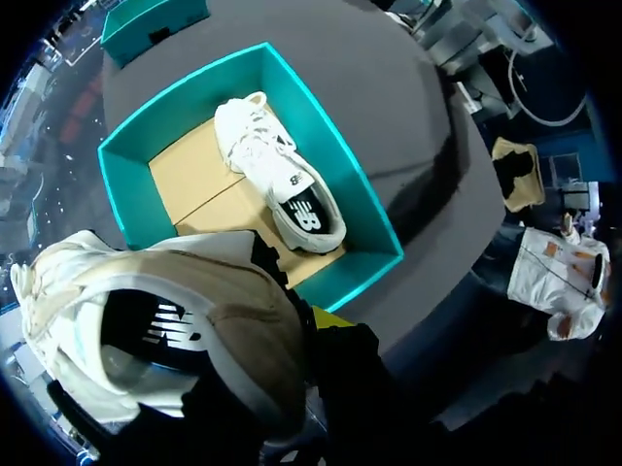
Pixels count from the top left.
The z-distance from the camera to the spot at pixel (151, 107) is 18.6 cm.
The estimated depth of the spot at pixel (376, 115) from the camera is 38.1 cm.
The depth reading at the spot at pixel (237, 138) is 26.0 cm.
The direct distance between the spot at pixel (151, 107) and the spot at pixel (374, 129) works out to 41.5 cm.
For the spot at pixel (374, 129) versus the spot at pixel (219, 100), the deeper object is the spot at pixel (374, 129).
